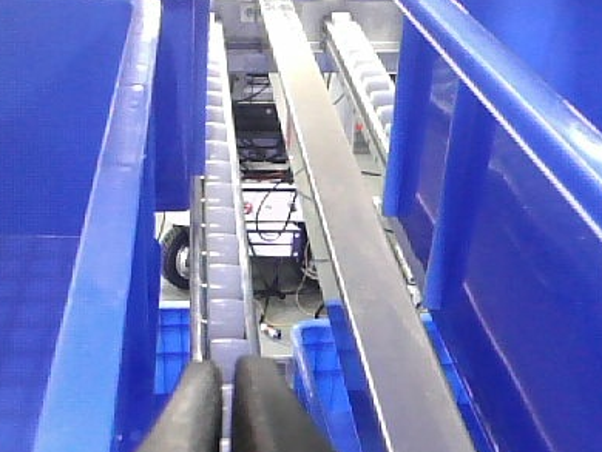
nearer the camera? point (587, 218) or point (527, 13)
Answer:
point (587, 218)
I'd like to know the distance between point (593, 255) and point (587, 218). Give it in cm. A rough figure will do. Number only.
Answer:
4
Point (369, 287) vs point (317, 150): is the first one farther from the camera? Reply YES or NO.
Answer:
NO
Q: distance between point (459, 341) and point (527, 13), in cm? A rough figure will do. Number only.
Answer:
21
how far between point (317, 150) and point (369, 287)
Give it in cm. A rough figure will do. Number only.
Answer:
19
Point (587, 85) — depth, in cm? A rough figure will do. Number only.
Answer:
51
Say the depth of point (459, 341). Give it in cm. A rough figure will do. Number only.
Answer:
41
is point (593, 255) further away than 38 cm from cam
Reply YES or NO.
Answer:
NO
